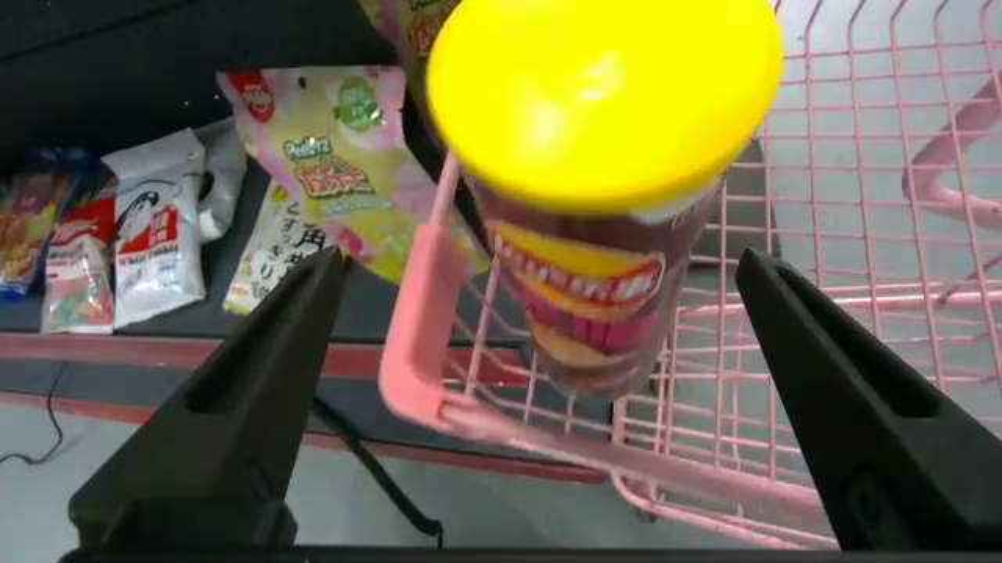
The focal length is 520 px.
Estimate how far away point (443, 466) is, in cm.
91.2
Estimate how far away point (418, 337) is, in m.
0.198
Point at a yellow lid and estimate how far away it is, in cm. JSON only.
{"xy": [600, 96], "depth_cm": 9.6}
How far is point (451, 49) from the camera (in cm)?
10.8
